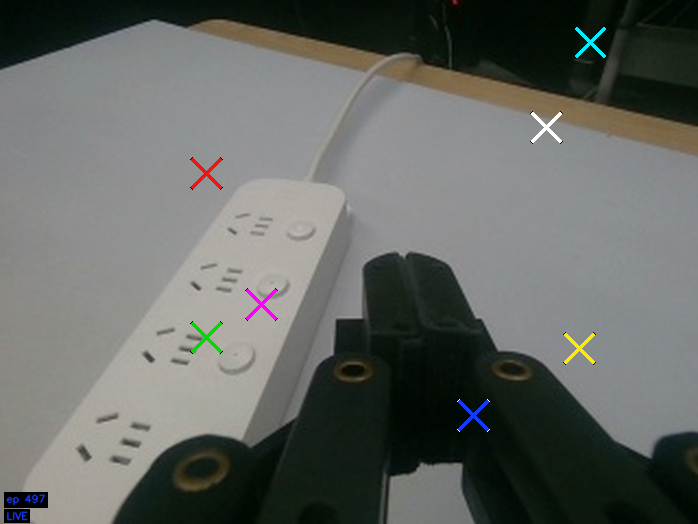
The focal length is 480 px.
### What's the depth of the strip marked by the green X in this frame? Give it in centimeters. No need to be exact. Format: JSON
{"value_cm": 21}

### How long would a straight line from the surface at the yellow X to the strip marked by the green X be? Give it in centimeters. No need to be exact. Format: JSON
{"value_cm": 18}

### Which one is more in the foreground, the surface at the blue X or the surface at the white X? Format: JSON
{"value": "surface at the blue X"}

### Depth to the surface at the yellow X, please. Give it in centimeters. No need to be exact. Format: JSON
{"value_cm": 23}

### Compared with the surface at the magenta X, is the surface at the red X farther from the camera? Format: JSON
{"value": true}

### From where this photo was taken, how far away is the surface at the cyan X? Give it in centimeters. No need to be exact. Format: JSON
{"value_cm": 170}

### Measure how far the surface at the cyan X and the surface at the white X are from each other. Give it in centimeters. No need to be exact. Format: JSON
{"value_cm": 163}

